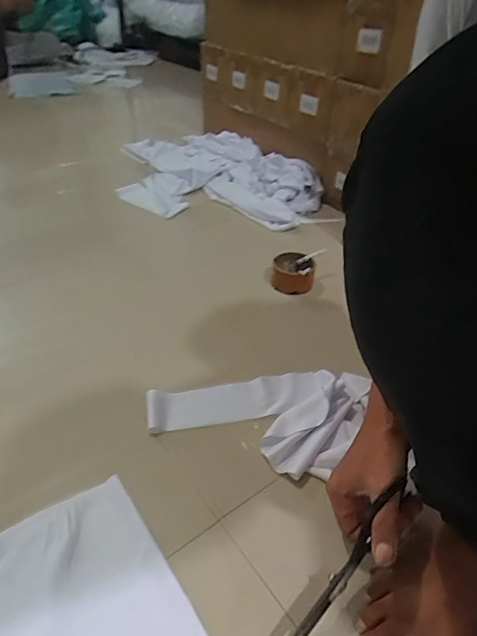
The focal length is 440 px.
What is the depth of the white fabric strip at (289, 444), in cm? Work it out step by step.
Opposite edges: (147, 424), (361, 424)
Physical size ≈ 29.3 cm
Size in the image = 361 - 147 = 214 px
Depth = focal length * physical size / size in the image = 440 * 29.3 / 214 = 60.2 cm
